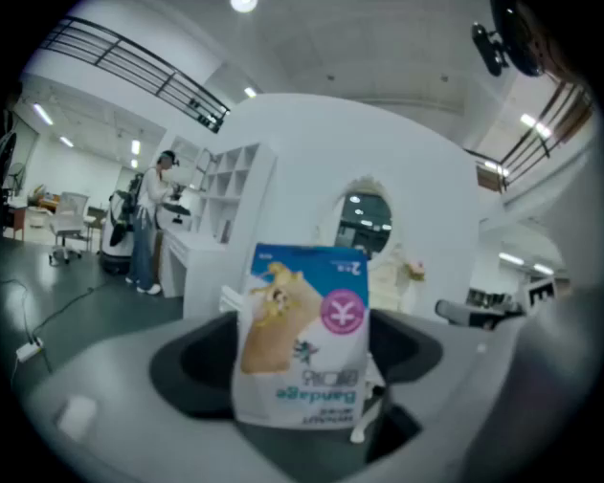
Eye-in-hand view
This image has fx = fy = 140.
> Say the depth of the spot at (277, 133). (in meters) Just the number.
1.508
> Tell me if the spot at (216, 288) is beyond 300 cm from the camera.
No.
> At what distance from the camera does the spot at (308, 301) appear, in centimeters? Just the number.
8.1
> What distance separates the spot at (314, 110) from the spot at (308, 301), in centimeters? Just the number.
201.9
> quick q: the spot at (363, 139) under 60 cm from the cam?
No.
